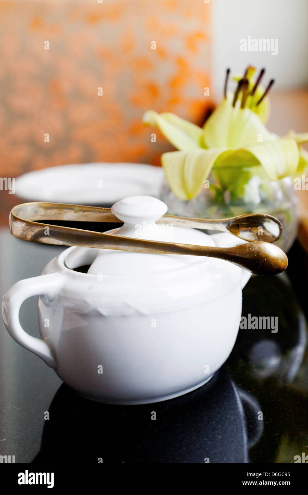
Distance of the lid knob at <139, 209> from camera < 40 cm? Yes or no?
yes
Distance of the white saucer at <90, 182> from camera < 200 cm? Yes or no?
yes
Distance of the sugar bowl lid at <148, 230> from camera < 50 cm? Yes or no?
yes
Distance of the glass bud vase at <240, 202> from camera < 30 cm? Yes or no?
no
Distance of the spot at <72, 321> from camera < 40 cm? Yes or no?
yes
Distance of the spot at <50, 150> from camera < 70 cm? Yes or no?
no
